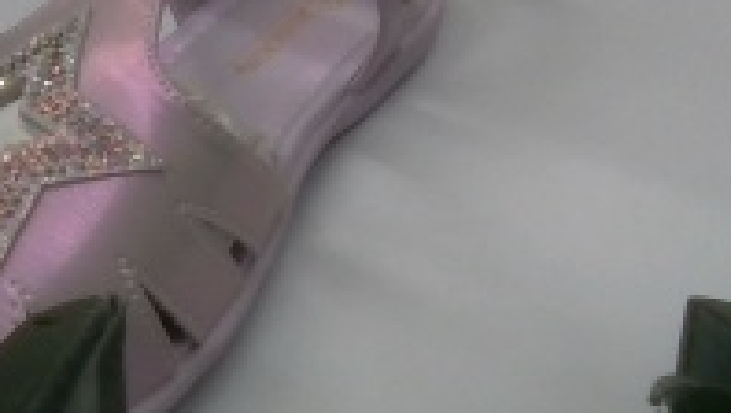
Find the depth of the surface at (267, 9). (in centimetres) The distance from the camera to the surface at (267, 9) comes out to 20.4 centimetres.
Where in the image do you see a glitter star, and how far from the camera (in centimetres)? (1, 149), 12.1 centimetres
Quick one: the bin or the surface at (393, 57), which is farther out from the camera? No bin in view, so I can't say.
